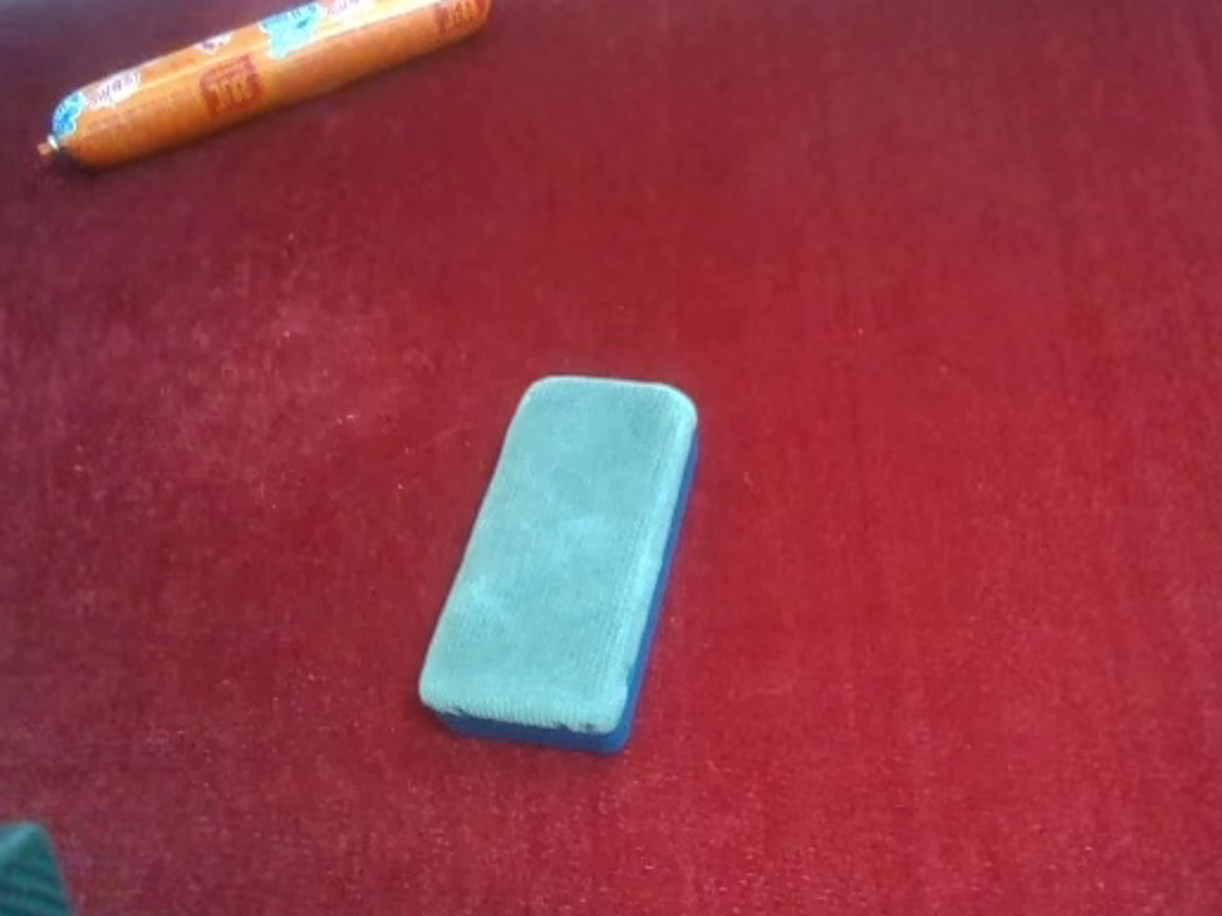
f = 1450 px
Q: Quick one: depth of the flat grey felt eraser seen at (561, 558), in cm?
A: Roughly 40 centimetres.
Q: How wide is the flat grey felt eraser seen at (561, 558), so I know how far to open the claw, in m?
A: 0.06 metres, roughly.
